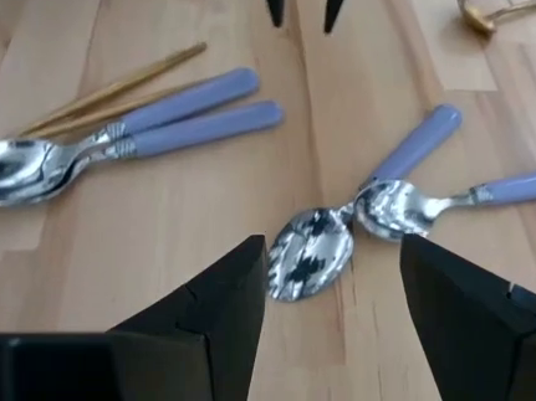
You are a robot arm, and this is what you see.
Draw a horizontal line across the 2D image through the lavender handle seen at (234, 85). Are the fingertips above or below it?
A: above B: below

B: below

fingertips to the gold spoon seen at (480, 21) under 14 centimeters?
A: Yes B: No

B: No

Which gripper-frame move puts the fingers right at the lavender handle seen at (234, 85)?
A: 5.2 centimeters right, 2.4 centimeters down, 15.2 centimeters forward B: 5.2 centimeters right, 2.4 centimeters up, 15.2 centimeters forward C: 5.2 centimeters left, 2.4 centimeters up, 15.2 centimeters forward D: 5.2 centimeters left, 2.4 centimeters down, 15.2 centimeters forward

C: 5.2 centimeters left, 2.4 centimeters up, 15.2 centimeters forward

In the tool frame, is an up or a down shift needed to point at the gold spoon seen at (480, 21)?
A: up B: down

A: up

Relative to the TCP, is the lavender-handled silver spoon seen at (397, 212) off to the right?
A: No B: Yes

B: Yes

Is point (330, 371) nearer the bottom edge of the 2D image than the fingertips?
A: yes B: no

A: yes

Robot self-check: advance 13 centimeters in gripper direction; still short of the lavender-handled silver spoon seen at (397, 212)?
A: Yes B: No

B: No

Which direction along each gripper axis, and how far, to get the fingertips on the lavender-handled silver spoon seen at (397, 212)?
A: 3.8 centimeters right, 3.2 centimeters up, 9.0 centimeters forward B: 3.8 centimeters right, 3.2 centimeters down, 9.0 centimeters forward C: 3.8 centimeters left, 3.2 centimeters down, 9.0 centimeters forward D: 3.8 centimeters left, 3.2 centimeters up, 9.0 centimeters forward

B: 3.8 centimeters right, 3.2 centimeters down, 9.0 centimeters forward

